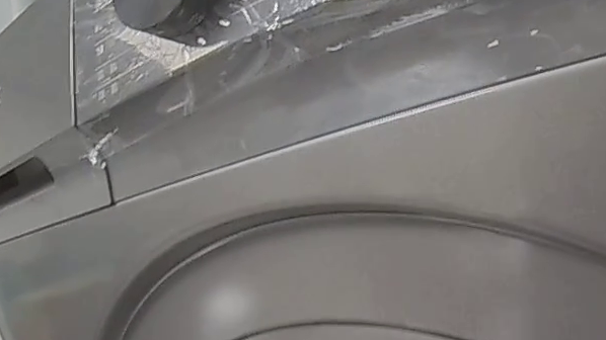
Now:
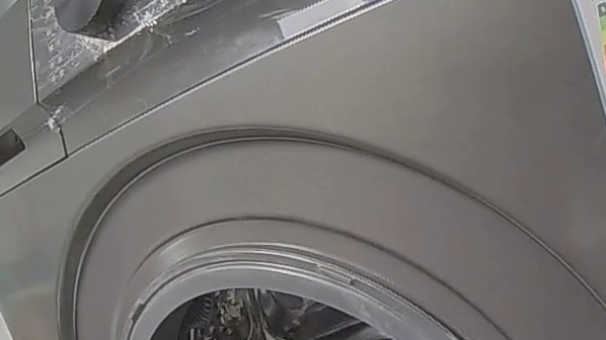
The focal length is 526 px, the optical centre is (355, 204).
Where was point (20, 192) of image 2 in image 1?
[45, 238]
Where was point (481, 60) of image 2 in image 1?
out of view
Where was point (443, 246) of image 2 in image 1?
out of view
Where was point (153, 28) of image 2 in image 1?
[272, 34]
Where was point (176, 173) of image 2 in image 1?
[279, 250]
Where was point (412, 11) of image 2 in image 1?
out of view
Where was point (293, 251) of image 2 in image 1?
out of view
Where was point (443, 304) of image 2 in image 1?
out of view
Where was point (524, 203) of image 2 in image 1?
out of view
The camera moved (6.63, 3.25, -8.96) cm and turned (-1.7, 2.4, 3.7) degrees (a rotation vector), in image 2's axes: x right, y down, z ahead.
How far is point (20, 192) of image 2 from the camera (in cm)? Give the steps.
In image 1: (45, 238)
Lens distortion: too large to triangulate
Depth ≈ 36.4 cm
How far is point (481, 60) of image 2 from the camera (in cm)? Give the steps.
In image 1: out of view, so can't triangulate
Depth ≈ 20.4 cm
